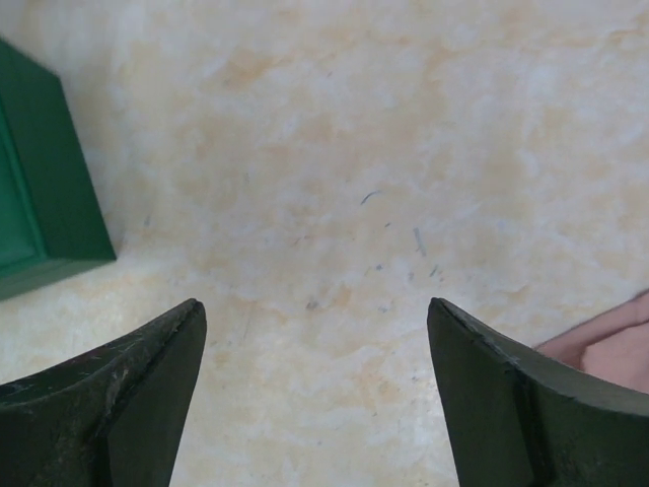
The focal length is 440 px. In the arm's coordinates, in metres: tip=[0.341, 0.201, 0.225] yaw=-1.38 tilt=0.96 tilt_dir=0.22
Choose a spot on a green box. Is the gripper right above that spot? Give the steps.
Green box: pixel (3, 230)
Spot straight below the gripper: (333, 295)
Offset right in the image ≈ -0.210 m
Offset up in the image ≈ 0.042 m
Image right, in the arm's axes = (cos(yaw), sin(yaw)) = (cos(-1.38), sin(-1.38)) = (0.190, -0.982)
Image up, in the arm's axes = (-sin(yaw), cos(yaw)) = (0.982, 0.190)
Move = offset right × image right + offset up × image up = -0.210 × (0.190, -0.982) + 0.042 × (0.982, 0.190) = (0.001, 0.214) m
Goal = tip + move = (0.341, 0.201) + (0.001, 0.214) = (0.342, 0.415) m
Distance to move = √(0.001² + 0.214²) = 0.214 m
Lined up (within 0.02 m)? 0.214 ≥ 0.02, so no
